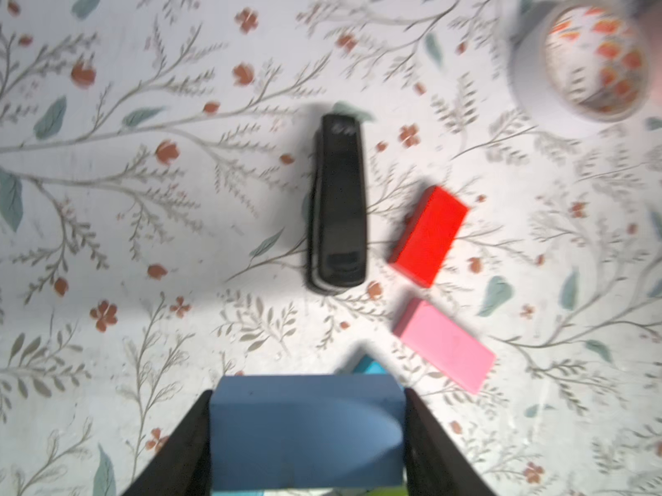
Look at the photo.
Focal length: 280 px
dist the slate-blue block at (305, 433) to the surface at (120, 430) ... 0.149 m
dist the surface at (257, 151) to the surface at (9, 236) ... 0.162 m
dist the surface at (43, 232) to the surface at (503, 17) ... 0.367 m
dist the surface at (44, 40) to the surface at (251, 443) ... 0.265 m
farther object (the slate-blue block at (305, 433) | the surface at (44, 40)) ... The surface at (44, 40)
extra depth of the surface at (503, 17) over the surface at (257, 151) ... 0.048 m
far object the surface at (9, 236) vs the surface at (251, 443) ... The surface at (9, 236)
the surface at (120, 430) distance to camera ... 0.156 m
